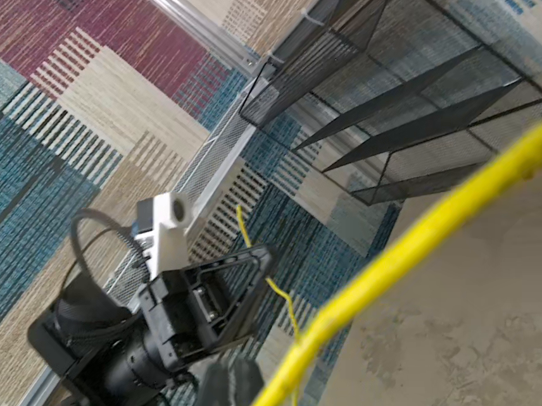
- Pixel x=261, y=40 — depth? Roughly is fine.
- 0.80 m
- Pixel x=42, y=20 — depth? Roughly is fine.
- 0.73 m
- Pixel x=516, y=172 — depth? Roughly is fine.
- 0.06 m
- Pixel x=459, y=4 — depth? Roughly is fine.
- 0.56 m
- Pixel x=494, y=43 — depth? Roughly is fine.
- 0.58 m
